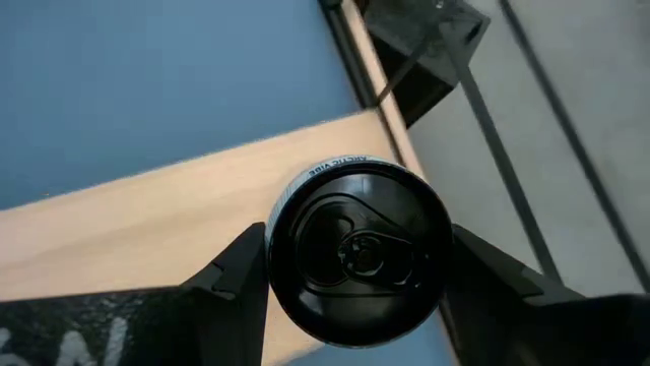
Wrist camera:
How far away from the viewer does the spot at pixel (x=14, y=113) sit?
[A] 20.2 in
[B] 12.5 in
B
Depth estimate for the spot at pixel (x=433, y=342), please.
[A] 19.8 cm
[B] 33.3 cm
B
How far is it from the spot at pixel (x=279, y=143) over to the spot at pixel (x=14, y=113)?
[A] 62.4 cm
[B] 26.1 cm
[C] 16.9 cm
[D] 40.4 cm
B
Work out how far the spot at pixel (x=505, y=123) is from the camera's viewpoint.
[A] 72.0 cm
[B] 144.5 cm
B
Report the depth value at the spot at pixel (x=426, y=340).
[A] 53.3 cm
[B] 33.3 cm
B
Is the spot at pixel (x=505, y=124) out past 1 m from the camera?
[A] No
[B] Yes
B
